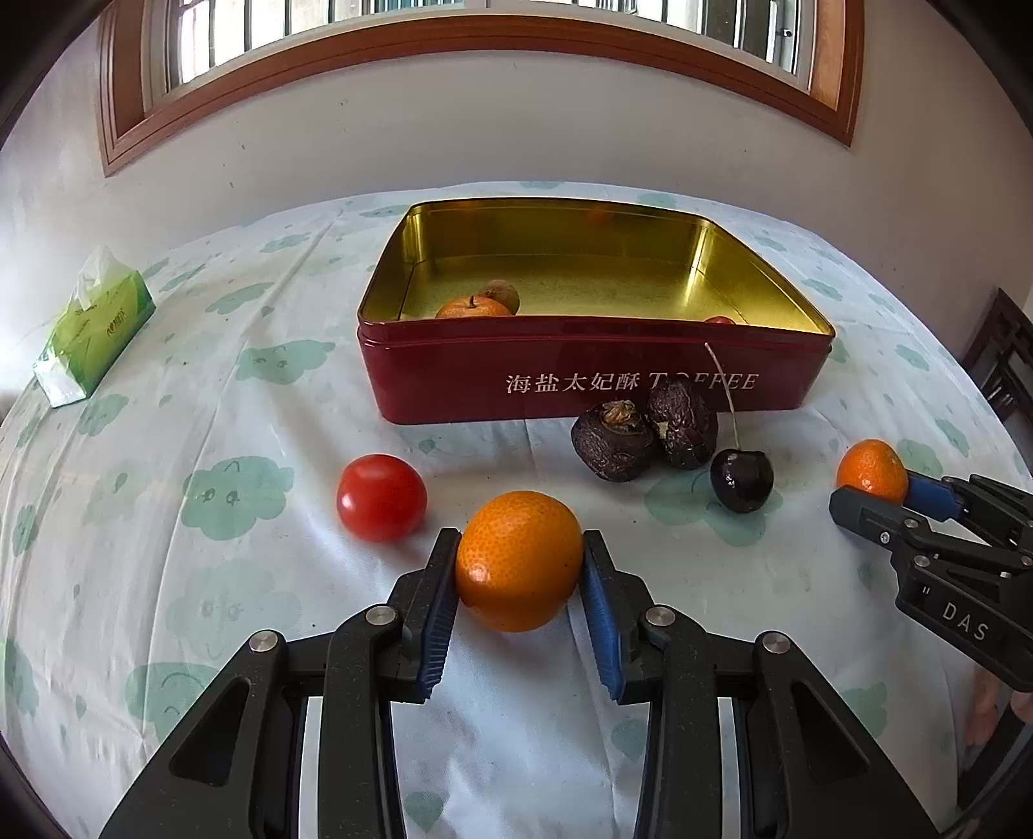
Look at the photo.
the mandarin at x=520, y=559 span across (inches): 1.3
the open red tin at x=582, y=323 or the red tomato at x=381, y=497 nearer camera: red tomato
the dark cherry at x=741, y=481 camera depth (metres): 0.134
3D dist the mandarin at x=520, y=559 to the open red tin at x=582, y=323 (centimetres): 8.8
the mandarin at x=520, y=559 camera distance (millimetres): 96
